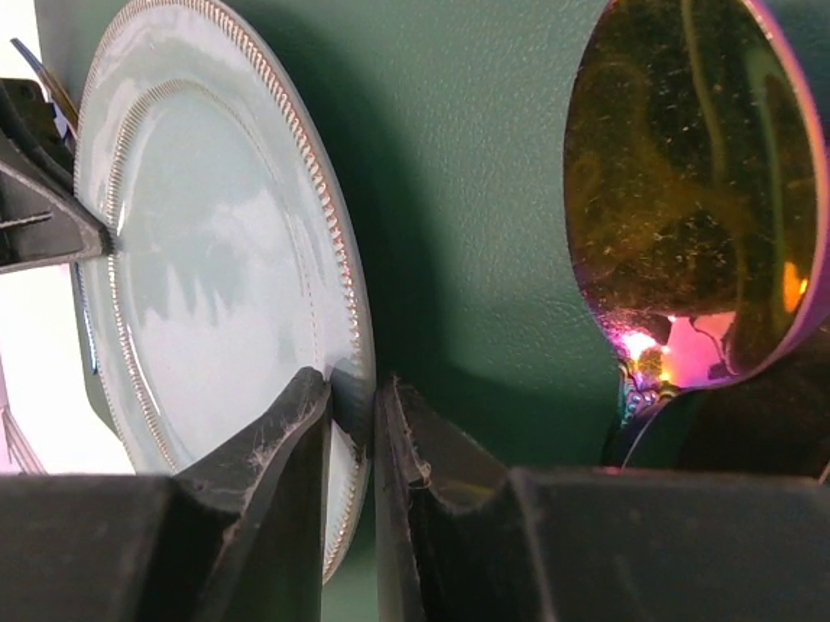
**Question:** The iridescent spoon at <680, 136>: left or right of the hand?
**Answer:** right

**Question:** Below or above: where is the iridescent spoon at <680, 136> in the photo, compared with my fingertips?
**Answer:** above

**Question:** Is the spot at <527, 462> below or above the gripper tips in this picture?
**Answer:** below

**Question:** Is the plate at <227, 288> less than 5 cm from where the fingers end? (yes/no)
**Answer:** no

